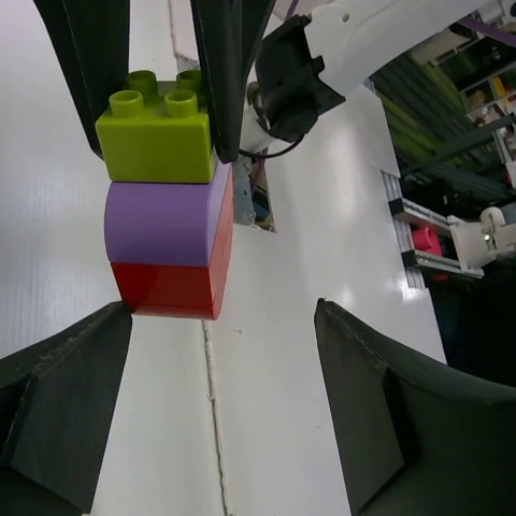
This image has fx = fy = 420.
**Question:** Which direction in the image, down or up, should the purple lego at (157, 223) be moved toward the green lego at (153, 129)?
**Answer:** up

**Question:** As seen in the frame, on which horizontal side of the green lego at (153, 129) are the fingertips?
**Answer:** right

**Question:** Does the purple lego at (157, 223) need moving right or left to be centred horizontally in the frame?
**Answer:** right

